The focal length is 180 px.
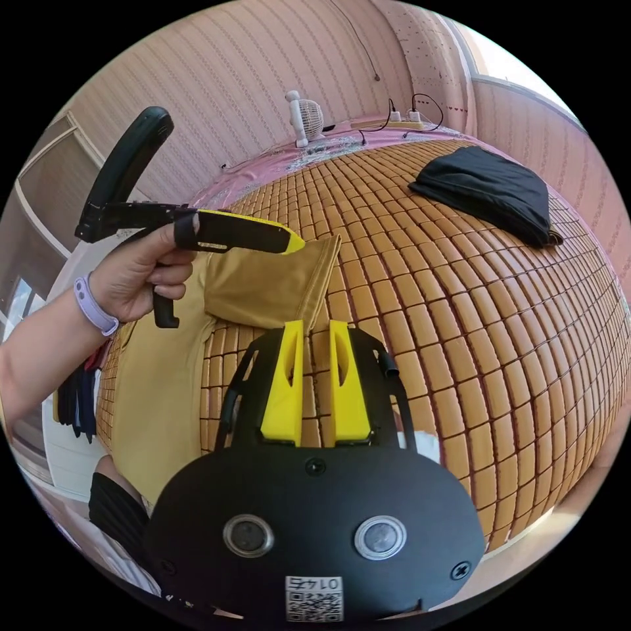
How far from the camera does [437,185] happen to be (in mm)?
217

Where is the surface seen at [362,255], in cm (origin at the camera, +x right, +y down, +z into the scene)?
(5.7, -8.5, 22.1)

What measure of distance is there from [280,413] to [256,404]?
1.1 centimetres

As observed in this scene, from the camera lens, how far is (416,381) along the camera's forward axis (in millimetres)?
142

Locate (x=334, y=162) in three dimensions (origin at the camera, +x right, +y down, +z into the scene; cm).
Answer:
(5.0, -46.0, 41.3)

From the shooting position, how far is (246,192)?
0.54 meters

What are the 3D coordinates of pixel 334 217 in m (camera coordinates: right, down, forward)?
(0.027, -0.174, 0.278)

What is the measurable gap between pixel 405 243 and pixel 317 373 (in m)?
0.19

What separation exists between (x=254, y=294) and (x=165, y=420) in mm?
256

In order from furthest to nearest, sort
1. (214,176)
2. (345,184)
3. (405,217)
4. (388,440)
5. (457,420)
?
(214,176) → (345,184) → (405,217) → (457,420) → (388,440)

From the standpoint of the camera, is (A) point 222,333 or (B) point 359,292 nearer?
(B) point 359,292

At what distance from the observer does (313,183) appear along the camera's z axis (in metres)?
0.38

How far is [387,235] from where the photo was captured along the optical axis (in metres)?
0.23

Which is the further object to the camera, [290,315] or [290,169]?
[290,169]

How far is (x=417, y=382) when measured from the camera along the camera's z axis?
0.464ft

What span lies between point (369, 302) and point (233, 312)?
0.623ft

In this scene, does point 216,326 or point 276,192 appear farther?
point 276,192

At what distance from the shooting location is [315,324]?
0.658 feet

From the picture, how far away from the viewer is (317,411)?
0.16 metres

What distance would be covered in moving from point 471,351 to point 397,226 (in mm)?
188

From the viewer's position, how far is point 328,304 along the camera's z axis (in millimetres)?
207

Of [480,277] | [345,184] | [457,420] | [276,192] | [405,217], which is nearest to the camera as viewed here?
[457,420]
